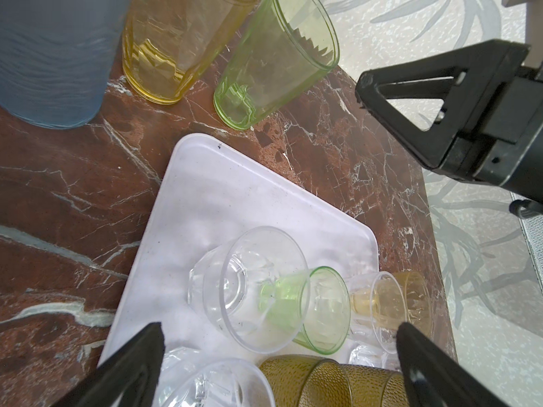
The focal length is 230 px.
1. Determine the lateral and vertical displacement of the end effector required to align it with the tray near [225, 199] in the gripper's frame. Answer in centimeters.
It's 6.4 centimeters left and 2.6 centimeters down.
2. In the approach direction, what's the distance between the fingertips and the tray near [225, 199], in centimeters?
The tray near [225, 199]: 17.7 centimeters.
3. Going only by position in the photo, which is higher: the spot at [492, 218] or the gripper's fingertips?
In the photo, the spot at [492, 218] appears higher than the gripper's fingertips.
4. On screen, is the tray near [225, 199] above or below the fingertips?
In the photo, the tray near [225, 199] is above the fingertips.
